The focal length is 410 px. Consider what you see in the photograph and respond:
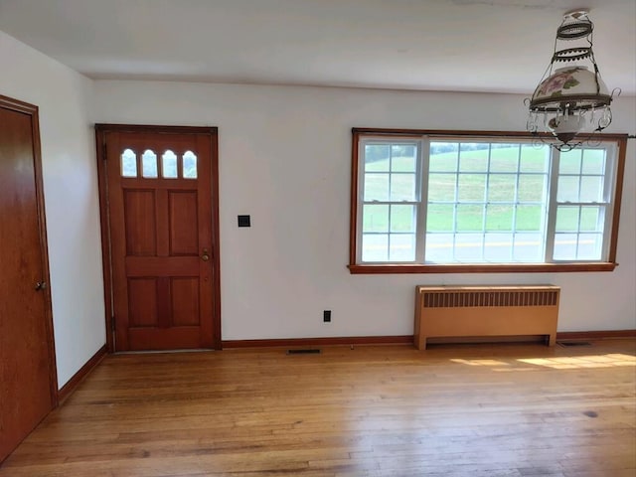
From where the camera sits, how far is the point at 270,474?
218cm

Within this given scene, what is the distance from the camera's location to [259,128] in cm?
357

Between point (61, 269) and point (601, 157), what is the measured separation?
4.76 meters

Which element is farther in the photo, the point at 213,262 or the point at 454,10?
the point at 213,262

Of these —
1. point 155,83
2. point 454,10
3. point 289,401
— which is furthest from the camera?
point 155,83

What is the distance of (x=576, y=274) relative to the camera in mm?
4016

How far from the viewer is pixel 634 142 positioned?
3893 millimetres

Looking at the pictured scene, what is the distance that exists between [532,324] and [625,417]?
1232 millimetres

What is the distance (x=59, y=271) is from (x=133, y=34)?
1.66 m

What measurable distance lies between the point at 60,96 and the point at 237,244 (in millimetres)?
1711

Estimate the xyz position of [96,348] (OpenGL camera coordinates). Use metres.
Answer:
(-1.86, -0.93, -3.46)

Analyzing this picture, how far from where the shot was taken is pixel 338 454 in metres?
2.33

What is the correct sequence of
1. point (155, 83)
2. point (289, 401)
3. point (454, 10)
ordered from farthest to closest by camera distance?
point (155, 83) > point (289, 401) > point (454, 10)

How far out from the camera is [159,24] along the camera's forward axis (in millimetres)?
2148

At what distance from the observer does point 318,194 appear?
371 cm

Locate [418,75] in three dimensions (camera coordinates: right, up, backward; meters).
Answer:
(0.77, 1.24, -3.12)

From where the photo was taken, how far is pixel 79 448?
2.37 meters

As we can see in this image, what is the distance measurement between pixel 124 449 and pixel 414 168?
310 centimetres

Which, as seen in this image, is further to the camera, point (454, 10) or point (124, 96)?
point (124, 96)

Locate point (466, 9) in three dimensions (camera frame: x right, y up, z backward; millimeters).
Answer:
(693, 1069, -1917)

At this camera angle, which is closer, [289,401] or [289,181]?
[289,401]

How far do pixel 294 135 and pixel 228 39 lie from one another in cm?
131

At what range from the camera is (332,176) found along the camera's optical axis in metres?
3.70
